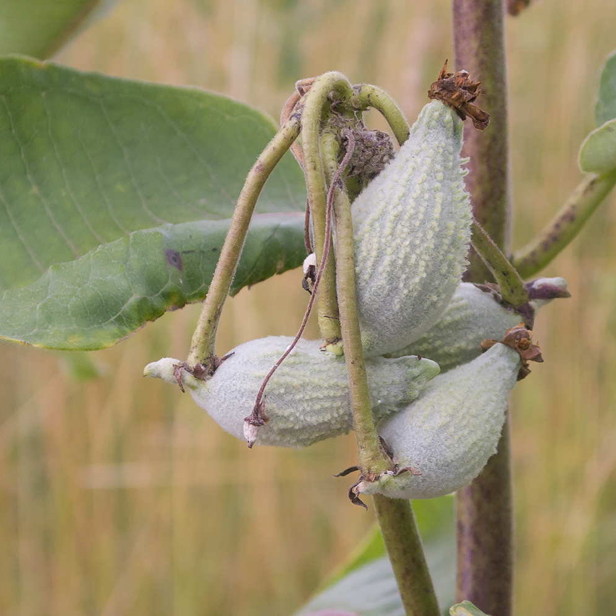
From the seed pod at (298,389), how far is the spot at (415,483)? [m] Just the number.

0.035

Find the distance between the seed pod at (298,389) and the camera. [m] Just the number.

0.259

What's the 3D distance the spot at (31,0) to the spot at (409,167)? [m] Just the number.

0.185

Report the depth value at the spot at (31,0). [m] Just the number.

0.380

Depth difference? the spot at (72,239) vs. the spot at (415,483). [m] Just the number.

0.079

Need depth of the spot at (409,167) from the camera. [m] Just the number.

0.262

